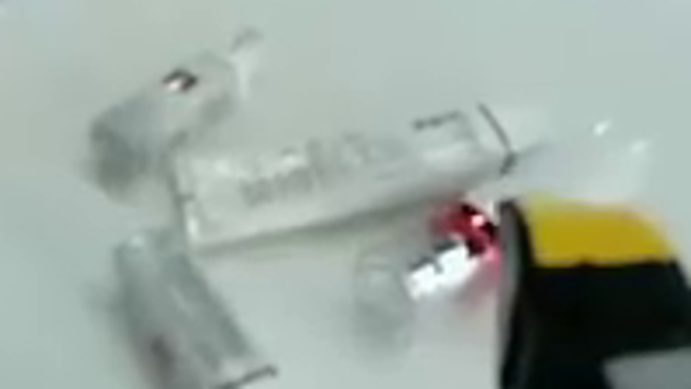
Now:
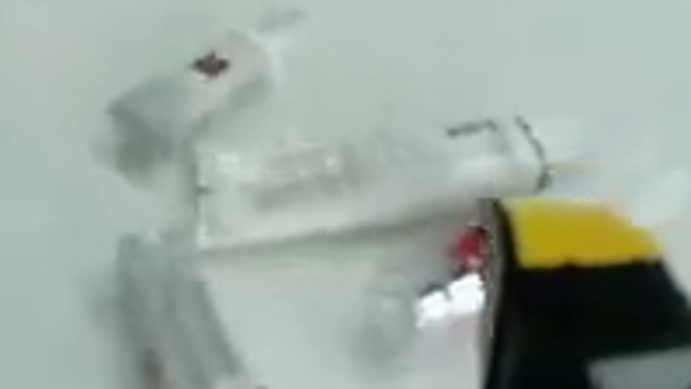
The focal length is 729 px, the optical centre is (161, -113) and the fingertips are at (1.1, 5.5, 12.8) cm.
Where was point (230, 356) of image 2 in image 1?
[238, 338]
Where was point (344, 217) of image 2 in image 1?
[328, 208]
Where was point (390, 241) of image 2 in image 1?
[371, 227]
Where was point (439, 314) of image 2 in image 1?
[431, 286]
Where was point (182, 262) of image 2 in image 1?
[177, 258]
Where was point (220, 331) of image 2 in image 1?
[225, 316]
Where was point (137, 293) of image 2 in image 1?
[138, 289]
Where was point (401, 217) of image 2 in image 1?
[380, 204]
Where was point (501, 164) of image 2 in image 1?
[466, 150]
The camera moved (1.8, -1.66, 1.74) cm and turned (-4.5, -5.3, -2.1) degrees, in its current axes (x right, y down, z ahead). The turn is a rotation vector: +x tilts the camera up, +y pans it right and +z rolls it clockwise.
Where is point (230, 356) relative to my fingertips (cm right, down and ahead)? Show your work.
Same point in image 1: (238, 338)
Lens distortion: too large to triangulate
Estimated depth ≈ 20.4 cm
Right of the camera ≈ 2.3 cm
Down from the camera ≈ 15.5 cm
Offset = (right, down, depth) - fingertips = (2.3, 15.5, 20.4) - (1.1, 5.5, 12.8) = (1.2, 10.0, 7.6) cm
Between the fingers? no
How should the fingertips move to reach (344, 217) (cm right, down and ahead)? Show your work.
Same point in image 1: (328, 208)
Lens distortion: noticeable, but triangulation still works here
Without the rotation = (328, 208) rotated by (4.5, 5.3, 2.1) degrees = (383, 156)
Disparity in y = 156 - 217 = -61 px
Pixels from centre = 156 - (-113) = 269 px
Depth = (focal length * move down - pixels from centre * move ahead) / disparity = (729 * (-1.66) - 269 * 1.74) / (-61) = (-1210.14 - 468.06) / (-61) = -1678.2 / (-61) = 27.5 cm
Right of the camera ≈ 7.6 cm
Down from the camera ≈ 13.8 cm
Offset = (right, down, depth) - fingertips = (7.6, 13.8, 27.5) - (1.1, 5.5, 12.8) = (6.5, 8.3, 14.7) cm
Between the fingers? no
